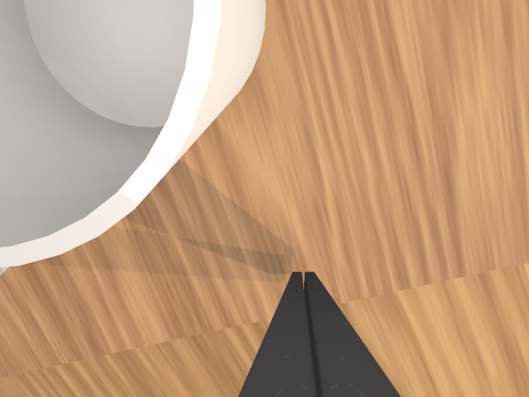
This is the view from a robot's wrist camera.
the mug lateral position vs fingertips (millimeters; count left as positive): 70
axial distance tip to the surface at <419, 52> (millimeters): 6
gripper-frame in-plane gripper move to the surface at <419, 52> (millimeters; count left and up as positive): (-32, 76)
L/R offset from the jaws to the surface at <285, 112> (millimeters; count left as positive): 7
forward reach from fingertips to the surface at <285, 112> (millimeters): 8
